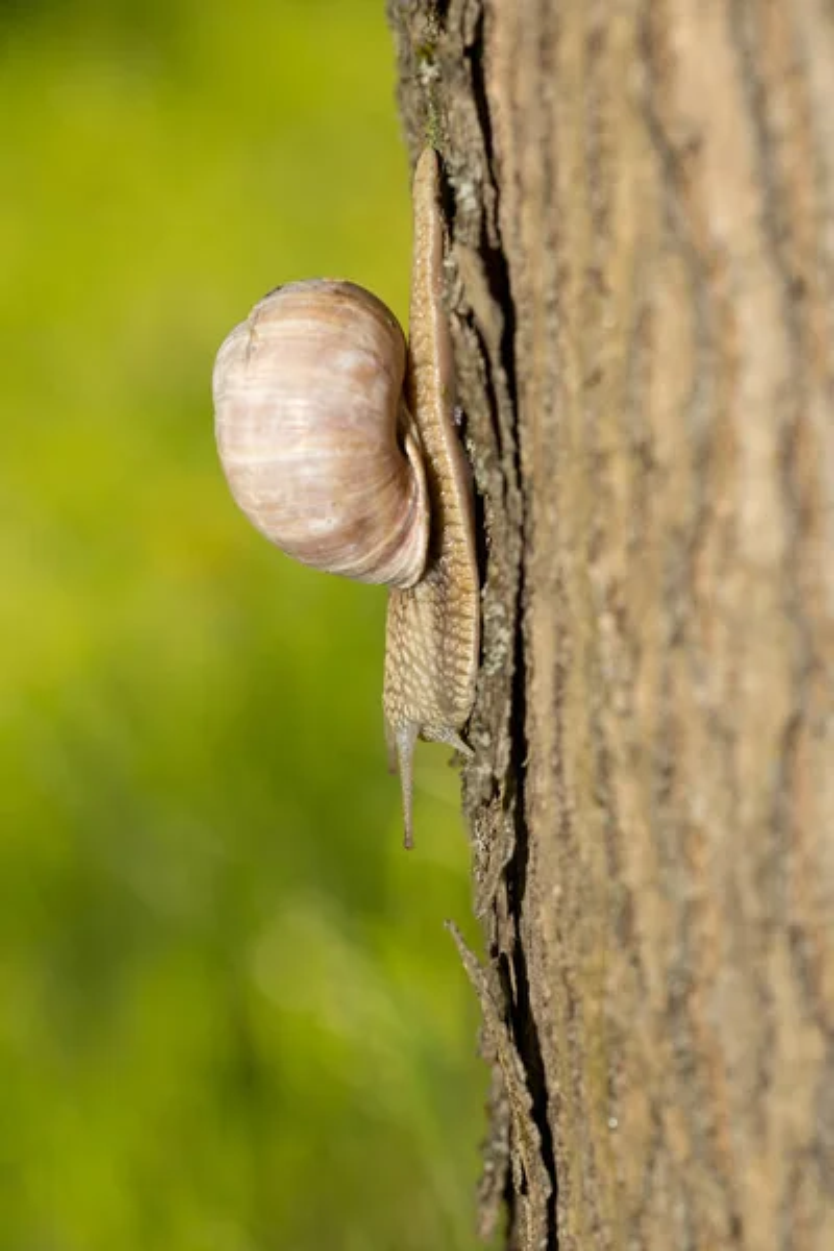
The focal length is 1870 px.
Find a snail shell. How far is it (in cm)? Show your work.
Position in the image: (324, 432)
Edges: (282, 286), (368, 580)
Size in the image = √((368 - 282)² + (580 - 286)²) = 306 px
Physical size ≈ 3.9 cm
Depth = focal length × physical size / size in the image = 1870 × 3.9 / 306 = 23.8 cm
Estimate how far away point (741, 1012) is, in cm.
19.1
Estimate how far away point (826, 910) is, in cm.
18.5
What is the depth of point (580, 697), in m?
0.20
